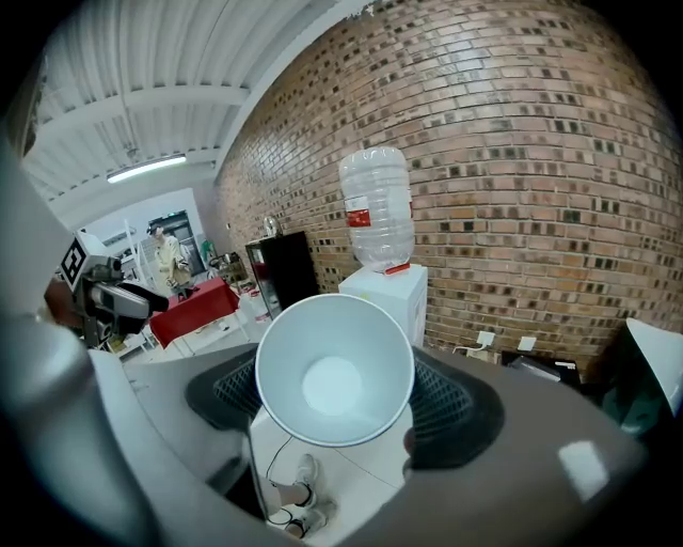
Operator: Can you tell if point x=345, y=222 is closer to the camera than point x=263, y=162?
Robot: Yep.
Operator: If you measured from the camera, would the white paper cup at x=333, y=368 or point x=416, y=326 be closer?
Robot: The white paper cup at x=333, y=368.
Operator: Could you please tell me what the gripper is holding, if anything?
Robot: A white cup
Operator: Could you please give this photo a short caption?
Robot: Robot gripper at work near a brick wall
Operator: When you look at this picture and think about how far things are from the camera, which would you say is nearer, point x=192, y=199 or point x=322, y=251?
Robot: Point x=322, y=251.
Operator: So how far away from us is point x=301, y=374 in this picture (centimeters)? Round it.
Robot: 9 centimetres.
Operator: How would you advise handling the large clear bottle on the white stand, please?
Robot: Hold it steady with a firm, even grip and keep it upright, taking care not to dent its thin plastic sides.
